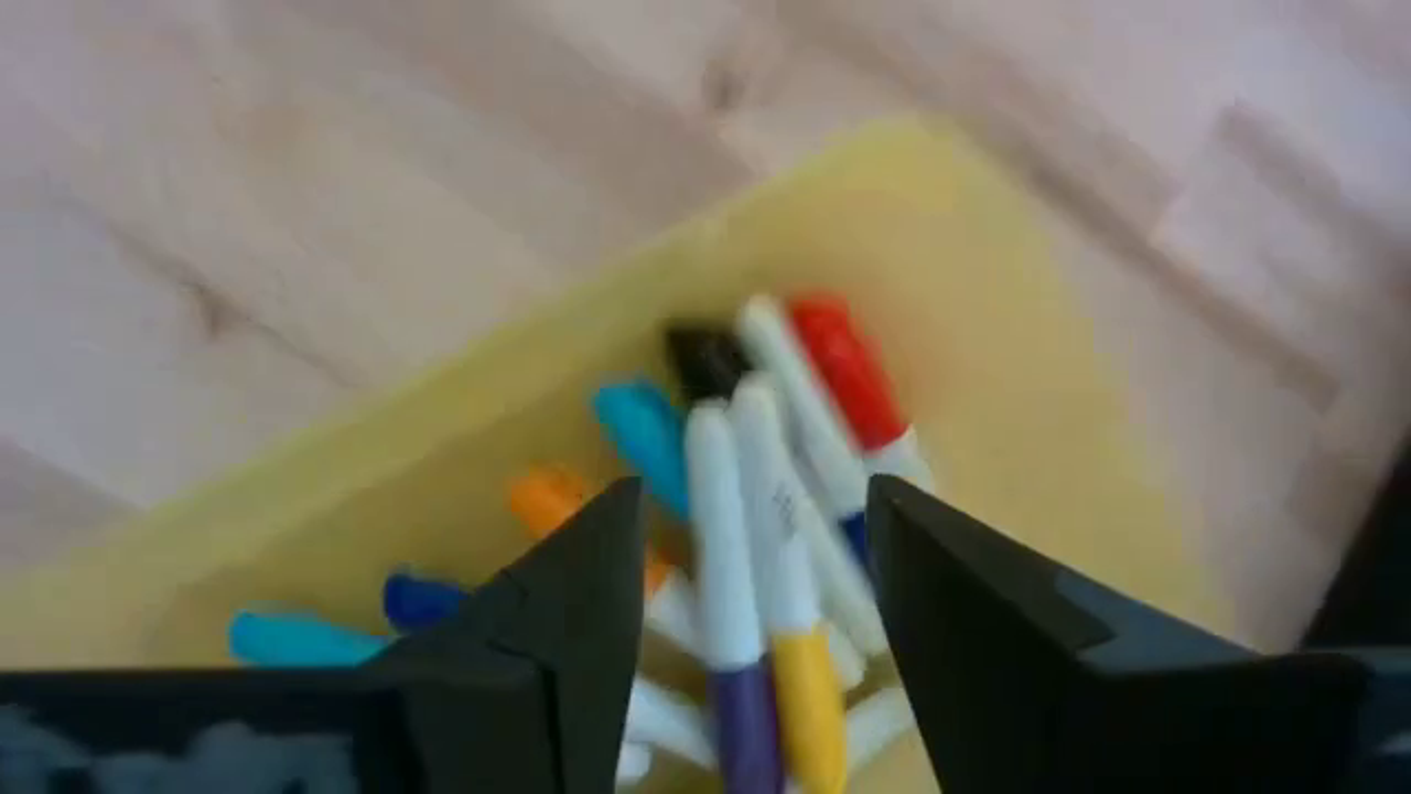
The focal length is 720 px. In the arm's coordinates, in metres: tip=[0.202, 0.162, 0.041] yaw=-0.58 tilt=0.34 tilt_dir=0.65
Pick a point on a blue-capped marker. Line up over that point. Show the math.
Blue-capped marker: pixel (640, 417)
Spot straight below the gripper: (732, 482)
Offset right in the picture ≈ -0.018 m
Offset up in the picture ≈ 0.012 m
Picture right, in the arm's axes = (cos(yaw), sin(yaw)) = (cos(-0.58), sin(-0.58)) = (0.836, -0.548)
Picture up, in the arm's axes = (-sin(yaw), cos(yaw)) = (0.548, 0.836)
Move = offset right × picture right + offset up × picture up = -0.018 × (0.836, -0.548) + 0.012 × (0.548, 0.836) = (-0.008, 0.020) m
Goal = tip + move = (0.202, 0.162) + (-0.008, 0.020) = (0.194, 0.182) m
Distance to move = √((-0.008)² + 0.020²) = 0.022 m
Lined up to begin with (within 0.02 m)? 0.022 ≥ 0.02, so no
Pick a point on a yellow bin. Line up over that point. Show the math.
Yellow bin: pixel (894, 223)
Spot straight below the gripper: (732, 482)
Offset right in the picture ≈ 0.042 m
Offset up in the picture ≈ 0.058 m
Picture right, in the arm's axes = (cos(yaw), sin(yaw)) = (cos(-0.58), sin(-0.58)) = (0.836, -0.548)
Picture up, in the arm's axes = (-sin(yaw), cos(yaw)) = (0.548, 0.836)
Move = offset right × picture right + offset up × picture up = 0.042 × (0.836, -0.548) + 0.058 × (0.548, 0.836) = (0.067, 0.025) m
Goal = tip + move = (0.202, 0.162) + (0.067, 0.025) = (0.269, 0.187) m
Distance to move = √(0.067² + 0.025²) = 0.072 m
Lined up to begin with (within 0.02 m)? 0.072 ≥ 0.02, so no
